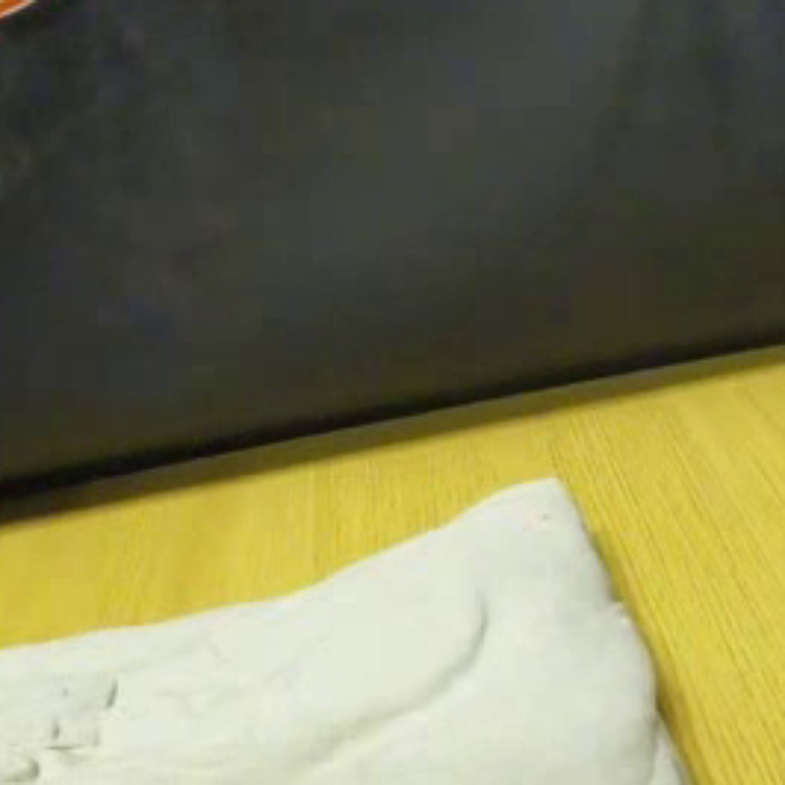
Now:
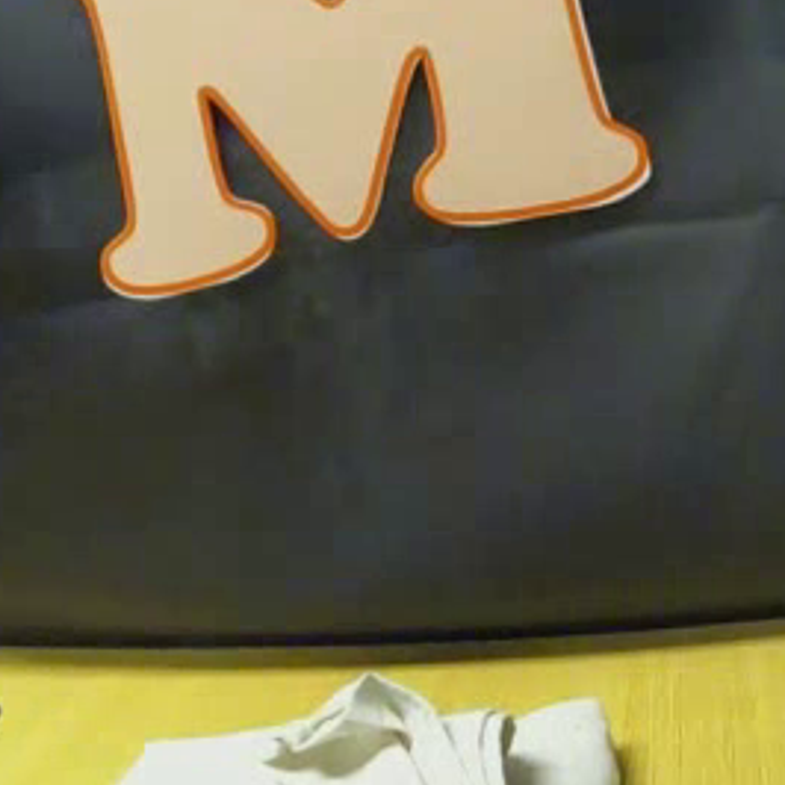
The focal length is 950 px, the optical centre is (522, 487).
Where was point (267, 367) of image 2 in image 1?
[64, 121]
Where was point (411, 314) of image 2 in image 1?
[248, 32]
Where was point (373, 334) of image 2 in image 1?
[199, 61]
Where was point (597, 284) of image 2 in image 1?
out of view
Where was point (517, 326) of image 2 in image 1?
[383, 36]
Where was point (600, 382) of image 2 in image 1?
[487, 98]
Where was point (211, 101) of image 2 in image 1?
out of view
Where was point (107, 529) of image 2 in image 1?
out of view
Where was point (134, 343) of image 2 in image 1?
out of view
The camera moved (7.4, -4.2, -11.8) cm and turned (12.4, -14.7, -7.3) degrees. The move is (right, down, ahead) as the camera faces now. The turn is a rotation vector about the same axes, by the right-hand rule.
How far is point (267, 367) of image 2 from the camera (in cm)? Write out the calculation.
Same point in image 1: (64, 121)
Lens distortion: too large to triangulate
Estimated depth: about 58.7 cm
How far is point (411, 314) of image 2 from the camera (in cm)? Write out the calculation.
Same point in image 1: (248, 32)
Lens distortion: too large to triangulate
Estimated depth: about 57.1 cm
